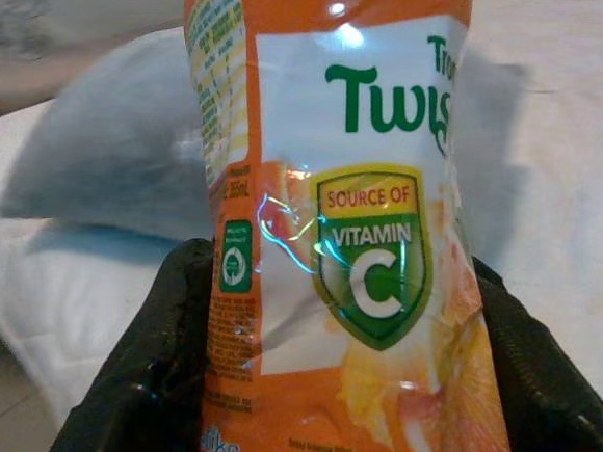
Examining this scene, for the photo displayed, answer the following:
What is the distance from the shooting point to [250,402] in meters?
0.060

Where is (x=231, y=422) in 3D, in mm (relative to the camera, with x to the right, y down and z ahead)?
(-10, 29, 61)

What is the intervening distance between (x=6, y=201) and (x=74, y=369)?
0.181 meters

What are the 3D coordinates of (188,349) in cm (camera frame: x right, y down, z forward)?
(-1.7, 1.9, 6.3)

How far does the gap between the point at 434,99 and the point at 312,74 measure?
0.019m

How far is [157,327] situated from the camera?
6.4cm

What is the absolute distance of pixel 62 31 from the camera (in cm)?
80.0

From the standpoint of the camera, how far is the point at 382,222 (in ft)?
0.202

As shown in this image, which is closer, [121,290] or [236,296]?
[236,296]

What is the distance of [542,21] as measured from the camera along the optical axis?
78.6 cm

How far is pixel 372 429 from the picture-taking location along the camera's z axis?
0.187ft

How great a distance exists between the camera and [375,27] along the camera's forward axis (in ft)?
0.207

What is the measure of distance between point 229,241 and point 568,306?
0.915 ft

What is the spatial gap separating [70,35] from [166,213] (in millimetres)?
720

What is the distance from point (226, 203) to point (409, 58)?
0.036m

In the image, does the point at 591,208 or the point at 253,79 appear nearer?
the point at 253,79

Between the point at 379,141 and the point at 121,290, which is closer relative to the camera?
the point at 379,141

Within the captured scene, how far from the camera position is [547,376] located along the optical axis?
0.200 ft

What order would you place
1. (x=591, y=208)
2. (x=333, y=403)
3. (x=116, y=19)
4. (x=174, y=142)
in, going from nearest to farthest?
(x=333, y=403), (x=174, y=142), (x=591, y=208), (x=116, y=19)

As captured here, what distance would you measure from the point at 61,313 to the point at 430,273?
0.379 meters

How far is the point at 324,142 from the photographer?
6.2 centimetres

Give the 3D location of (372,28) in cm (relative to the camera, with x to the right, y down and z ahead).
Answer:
(1.1, -3.0, 6.3)

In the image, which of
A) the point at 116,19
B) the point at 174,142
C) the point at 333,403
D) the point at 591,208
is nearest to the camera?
the point at 333,403
